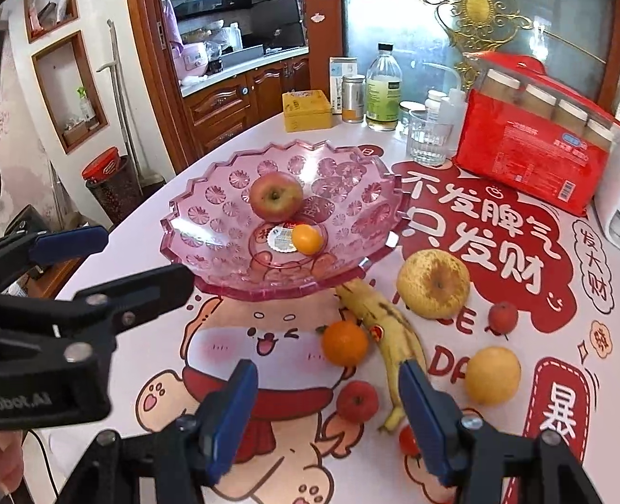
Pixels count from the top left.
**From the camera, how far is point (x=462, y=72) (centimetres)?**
48.0 centimetres

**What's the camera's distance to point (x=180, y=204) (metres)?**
0.328 metres

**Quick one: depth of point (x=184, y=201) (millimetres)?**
334 millimetres

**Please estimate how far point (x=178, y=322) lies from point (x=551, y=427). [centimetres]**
40.5 centimetres

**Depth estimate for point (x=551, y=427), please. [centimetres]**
16.4 centimetres

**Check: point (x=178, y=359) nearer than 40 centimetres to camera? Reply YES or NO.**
YES

